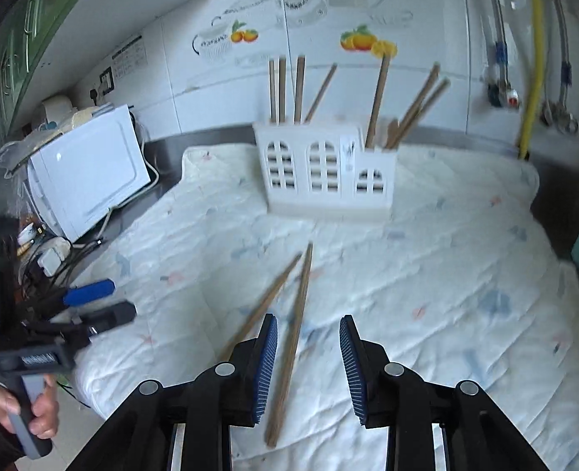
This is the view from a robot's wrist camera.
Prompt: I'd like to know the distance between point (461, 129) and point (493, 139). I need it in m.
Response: 0.067 m

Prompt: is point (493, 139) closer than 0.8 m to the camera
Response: yes

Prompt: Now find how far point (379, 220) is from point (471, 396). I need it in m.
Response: 0.314 m

